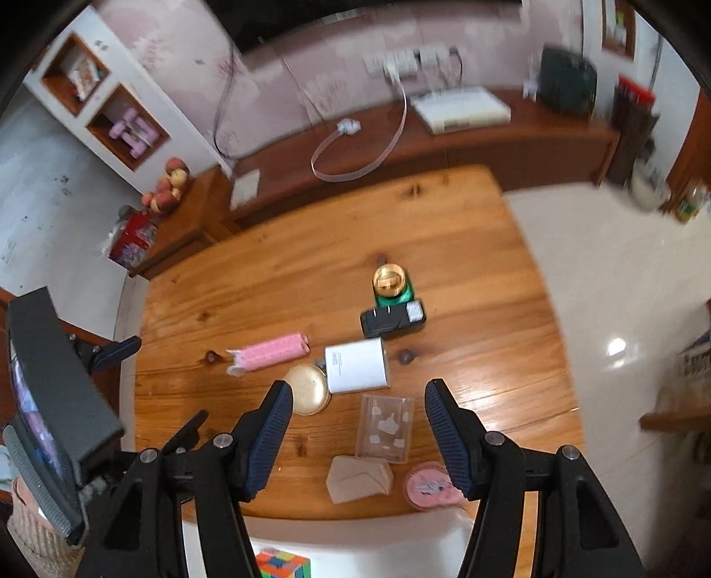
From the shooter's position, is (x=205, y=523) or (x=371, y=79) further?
(x=371, y=79)

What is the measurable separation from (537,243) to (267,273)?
1006 millimetres

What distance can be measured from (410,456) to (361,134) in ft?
3.239

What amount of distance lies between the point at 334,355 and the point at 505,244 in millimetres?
219

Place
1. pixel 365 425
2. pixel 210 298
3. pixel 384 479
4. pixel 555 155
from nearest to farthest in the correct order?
1. pixel 384 479
2. pixel 365 425
3. pixel 210 298
4. pixel 555 155

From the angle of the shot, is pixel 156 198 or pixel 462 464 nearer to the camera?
pixel 462 464

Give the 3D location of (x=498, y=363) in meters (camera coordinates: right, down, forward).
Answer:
(0.130, 0.046, 0.231)

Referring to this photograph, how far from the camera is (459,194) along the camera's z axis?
30.6 cm

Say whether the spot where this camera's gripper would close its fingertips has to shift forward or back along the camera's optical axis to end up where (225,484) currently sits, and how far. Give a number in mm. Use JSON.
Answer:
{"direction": "back", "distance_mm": 75}

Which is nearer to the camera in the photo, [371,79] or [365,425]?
[365,425]

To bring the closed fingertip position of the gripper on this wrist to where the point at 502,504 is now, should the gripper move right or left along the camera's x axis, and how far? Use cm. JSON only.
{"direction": "right", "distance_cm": 3.3}

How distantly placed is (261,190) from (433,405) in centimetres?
99.0

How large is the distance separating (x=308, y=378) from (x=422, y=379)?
11.0 cm

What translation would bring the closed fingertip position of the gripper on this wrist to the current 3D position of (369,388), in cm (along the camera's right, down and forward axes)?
(0.8, 3.0, 11.1)

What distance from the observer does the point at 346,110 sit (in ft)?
3.005

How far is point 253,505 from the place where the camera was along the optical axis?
9.57 inches

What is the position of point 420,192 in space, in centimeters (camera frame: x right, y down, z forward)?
(7.9, -15.7, 32.3)

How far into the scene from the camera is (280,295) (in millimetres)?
327

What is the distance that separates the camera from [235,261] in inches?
14.76

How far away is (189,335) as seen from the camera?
1.167 feet

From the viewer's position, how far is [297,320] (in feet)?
1.010

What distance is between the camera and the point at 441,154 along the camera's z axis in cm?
76.3

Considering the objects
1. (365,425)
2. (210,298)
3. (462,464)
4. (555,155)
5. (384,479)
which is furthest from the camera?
(555,155)

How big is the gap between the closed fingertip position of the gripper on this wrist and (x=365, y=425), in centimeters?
13.6

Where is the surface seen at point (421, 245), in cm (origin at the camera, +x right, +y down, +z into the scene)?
(7.0, -7.8, 29.6)

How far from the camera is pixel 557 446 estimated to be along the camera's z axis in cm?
18.5

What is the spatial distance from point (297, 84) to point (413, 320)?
1.074 m
